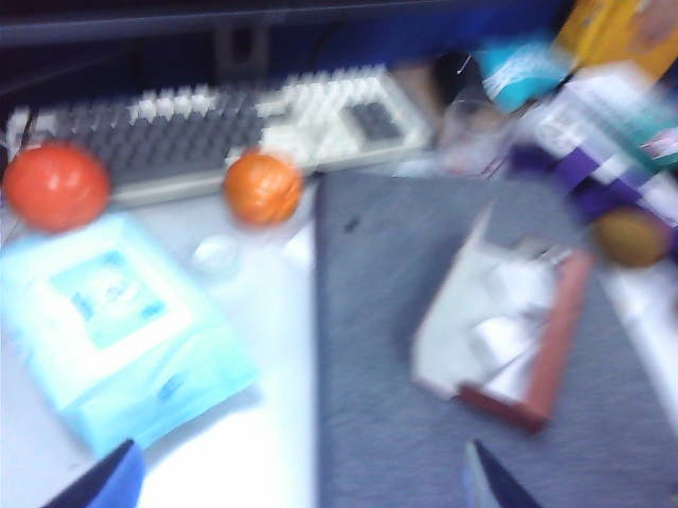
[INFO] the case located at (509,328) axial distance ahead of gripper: 25 cm.
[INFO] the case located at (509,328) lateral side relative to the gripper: Right.
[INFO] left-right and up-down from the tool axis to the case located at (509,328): Right: 14 cm and down: 16 cm.
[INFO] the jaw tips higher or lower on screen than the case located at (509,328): Lower.
